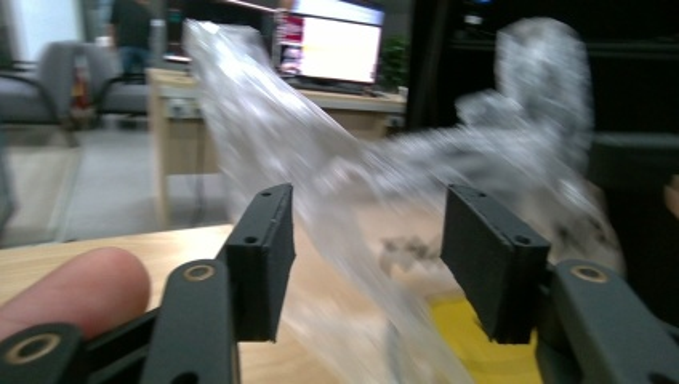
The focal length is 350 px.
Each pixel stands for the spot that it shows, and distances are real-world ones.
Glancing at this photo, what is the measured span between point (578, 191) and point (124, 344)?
0.664 feet

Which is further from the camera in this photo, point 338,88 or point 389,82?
point 389,82

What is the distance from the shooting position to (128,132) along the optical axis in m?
3.285

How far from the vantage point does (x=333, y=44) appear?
2157mm

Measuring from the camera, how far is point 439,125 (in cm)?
156.3

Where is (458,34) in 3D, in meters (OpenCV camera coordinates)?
(0.474, -0.628, 1.374)

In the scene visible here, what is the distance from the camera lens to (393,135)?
215.2cm

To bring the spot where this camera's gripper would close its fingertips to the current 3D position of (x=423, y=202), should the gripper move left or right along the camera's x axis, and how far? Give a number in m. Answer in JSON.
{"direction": "right", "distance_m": 0.042}

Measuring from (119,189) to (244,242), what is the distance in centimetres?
245.6

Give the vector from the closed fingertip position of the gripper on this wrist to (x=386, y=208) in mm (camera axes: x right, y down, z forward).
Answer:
(21, 3, 109)

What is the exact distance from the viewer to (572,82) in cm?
19.8

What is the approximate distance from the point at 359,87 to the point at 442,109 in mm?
873

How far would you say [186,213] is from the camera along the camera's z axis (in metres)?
1.889

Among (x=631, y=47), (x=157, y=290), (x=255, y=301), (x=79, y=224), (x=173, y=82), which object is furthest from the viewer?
(x=79, y=224)

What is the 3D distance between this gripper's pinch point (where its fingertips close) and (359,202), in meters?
0.117

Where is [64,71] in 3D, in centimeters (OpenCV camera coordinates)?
(-222.0, -97.9, 278.4)

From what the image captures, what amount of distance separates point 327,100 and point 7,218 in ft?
5.122

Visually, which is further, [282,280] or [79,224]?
[79,224]

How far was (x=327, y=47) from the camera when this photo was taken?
2158 mm

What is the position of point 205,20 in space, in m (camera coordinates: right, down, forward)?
(-0.699, -0.900, 1.803)

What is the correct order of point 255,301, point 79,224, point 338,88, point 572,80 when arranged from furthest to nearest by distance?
point 338,88 → point 79,224 → point 572,80 → point 255,301

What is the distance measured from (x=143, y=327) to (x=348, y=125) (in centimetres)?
197.6

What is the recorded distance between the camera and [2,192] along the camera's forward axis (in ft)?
4.838

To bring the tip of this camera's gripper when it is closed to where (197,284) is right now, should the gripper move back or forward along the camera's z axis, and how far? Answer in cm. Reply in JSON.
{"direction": "back", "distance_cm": 5.1}

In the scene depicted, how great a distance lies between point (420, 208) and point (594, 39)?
1245 mm

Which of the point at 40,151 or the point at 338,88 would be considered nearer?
the point at 338,88

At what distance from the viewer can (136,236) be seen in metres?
0.473
